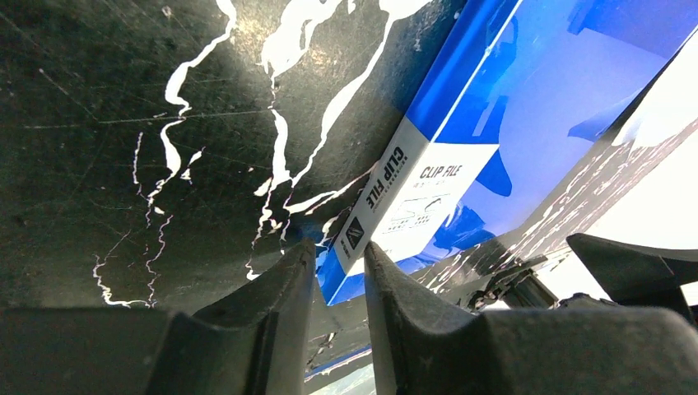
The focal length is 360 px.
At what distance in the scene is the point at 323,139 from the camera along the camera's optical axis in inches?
4.62

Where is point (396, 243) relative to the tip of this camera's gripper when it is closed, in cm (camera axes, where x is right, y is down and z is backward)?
(2.7, 0.2, -1.4)

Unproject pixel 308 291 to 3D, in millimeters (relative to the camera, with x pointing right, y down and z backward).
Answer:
(-12, 31, -123)

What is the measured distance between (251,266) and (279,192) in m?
0.04

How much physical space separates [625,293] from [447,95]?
1.046 feet

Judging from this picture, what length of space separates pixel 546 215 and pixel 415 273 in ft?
0.69

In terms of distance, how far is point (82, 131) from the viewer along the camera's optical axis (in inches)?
2.97

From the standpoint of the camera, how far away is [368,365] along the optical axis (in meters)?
0.41

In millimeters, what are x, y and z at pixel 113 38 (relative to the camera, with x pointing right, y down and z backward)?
(-44, -31, -67)

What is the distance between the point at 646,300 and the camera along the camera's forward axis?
310 mm

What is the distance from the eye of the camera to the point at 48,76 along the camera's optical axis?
0.07 m

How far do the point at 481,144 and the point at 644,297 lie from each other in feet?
0.94

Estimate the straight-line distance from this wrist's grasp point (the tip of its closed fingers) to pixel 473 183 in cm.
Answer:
8.0

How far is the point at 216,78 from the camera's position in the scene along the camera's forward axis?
0.08 meters

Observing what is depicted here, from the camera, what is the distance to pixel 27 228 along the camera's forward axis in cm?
8.3

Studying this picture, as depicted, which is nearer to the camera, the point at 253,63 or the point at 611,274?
the point at 253,63

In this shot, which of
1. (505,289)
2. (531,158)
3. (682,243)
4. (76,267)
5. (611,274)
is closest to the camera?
(76,267)

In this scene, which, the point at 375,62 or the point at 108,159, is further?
the point at 375,62

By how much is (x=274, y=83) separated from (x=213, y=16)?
0.02m

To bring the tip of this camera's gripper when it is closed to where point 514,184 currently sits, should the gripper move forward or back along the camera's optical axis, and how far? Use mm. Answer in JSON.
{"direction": "forward", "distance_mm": 75}

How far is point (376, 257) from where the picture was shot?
0.12 meters

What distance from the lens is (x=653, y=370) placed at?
3.0 centimetres

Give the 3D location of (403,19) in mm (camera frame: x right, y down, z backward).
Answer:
(17, -52, -101)

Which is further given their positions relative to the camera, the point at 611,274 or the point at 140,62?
the point at 611,274

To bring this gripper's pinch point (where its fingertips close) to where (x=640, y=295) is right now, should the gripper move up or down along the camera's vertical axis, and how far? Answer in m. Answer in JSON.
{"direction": "down", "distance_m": 0.066}

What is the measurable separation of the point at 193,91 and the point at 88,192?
3.6cm

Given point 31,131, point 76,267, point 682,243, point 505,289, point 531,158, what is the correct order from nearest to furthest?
point 31,131
point 76,267
point 531,158
point 505,289
point 682,243
